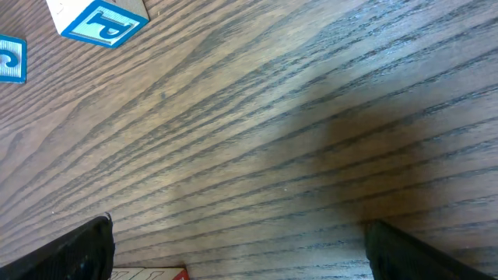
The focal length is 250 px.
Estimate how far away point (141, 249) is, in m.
0.15
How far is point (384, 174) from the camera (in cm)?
9.4
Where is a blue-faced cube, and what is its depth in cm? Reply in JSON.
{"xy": [19, 46], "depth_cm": 17.2}
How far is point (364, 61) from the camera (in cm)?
9.3
